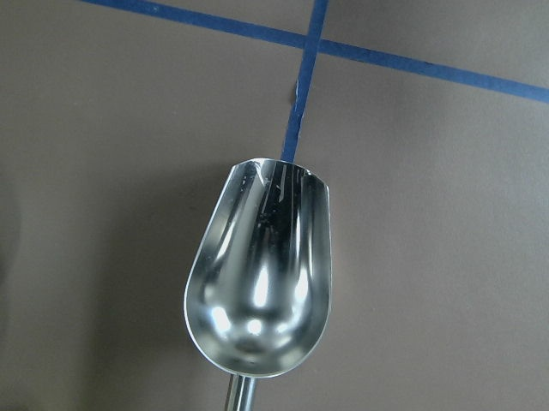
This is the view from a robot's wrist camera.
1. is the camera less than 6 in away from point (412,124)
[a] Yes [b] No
b
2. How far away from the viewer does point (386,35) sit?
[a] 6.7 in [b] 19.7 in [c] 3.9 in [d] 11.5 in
d
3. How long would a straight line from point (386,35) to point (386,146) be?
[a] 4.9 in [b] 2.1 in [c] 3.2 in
c
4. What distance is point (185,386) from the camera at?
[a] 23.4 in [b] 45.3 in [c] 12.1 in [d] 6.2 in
c
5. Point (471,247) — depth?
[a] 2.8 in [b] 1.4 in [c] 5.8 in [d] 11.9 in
d
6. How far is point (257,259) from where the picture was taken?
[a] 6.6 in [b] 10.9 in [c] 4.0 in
b
